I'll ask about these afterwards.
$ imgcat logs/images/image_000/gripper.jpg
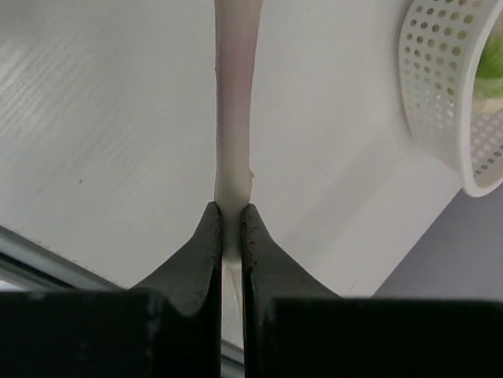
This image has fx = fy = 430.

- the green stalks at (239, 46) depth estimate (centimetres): 12.7
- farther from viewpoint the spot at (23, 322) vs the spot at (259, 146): spot at (259, 146)
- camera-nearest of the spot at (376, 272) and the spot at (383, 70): spot at (383, 70)
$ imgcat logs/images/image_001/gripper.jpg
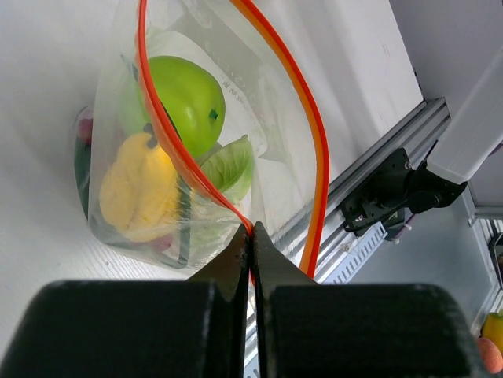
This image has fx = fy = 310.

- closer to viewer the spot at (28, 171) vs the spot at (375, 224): spot at (28, 171)
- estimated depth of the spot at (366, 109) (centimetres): 53.6
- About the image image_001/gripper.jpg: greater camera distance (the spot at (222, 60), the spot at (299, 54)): spot at (299, 54)
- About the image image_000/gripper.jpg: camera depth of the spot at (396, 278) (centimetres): 68.4
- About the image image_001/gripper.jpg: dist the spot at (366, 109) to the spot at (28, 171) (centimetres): 49.6
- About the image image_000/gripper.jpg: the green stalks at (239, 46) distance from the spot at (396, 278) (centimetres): 62.7
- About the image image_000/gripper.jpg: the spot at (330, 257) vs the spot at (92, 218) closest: spot at (92, 218)
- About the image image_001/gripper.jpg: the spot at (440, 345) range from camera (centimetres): 3.1
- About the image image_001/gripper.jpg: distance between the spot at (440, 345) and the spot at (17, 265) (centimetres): 34.2
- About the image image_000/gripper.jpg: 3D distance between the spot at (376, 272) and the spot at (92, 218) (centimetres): 40.3
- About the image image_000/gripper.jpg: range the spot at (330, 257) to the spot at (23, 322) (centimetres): 46.9
